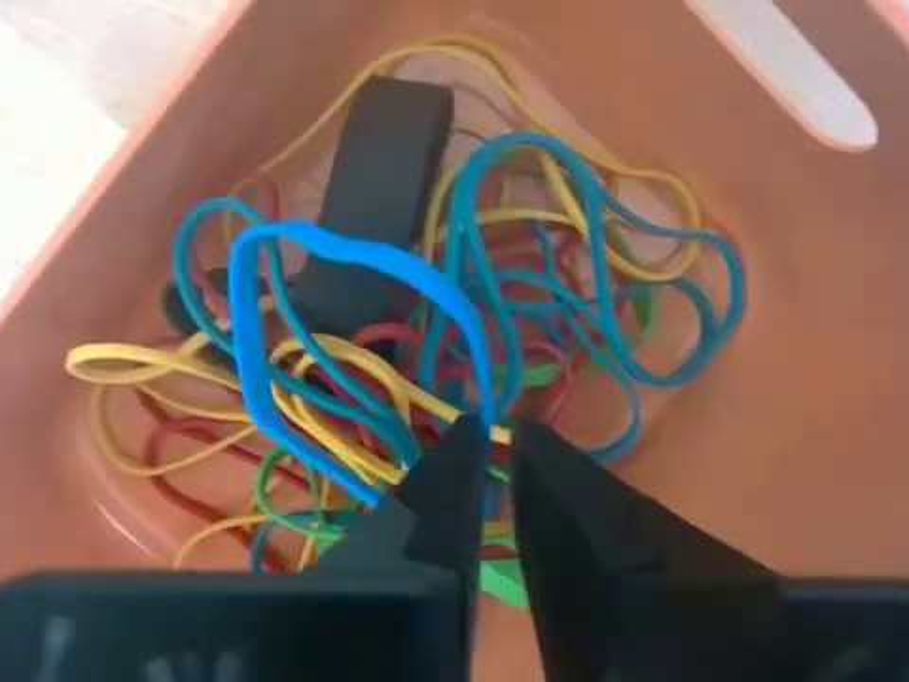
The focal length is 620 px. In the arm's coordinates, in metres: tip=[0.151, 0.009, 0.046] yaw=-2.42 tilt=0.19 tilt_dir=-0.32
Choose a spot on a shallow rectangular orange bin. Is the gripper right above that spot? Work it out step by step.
Shallow rectangular orange bin: at (841, 453)
Going straight down, the gripper lands at: (500, 389)
Gap right in the image ≈ 0.063 m
Gap up in the image ≈ -0.004 m
Image right, in the arm's axes = (cos(yaw), sin(yaw)) = (cos(-2.42), sin(-2.42)) = (-0.751, -0.661)
Image up, in the arm's axes = (-sin(yaw), cos(yaw)) = (0.661, -0.751)
Move = gap right × image right + gap up × image up = 0.063 × (-0.751, -0.661) + (-0.004) × (0.661, -0.751) = (-0.050, -0.039) m
Target = tip + move = (0.151, 0.009) + (-0.050, -0.039) = (0.101, -0.030) m
Distance to move = √((-0.050)² + (-0.039)²) = 0.063 m
Lined up (within 0.02 m)? 0.063 ≥ 0.02, so no
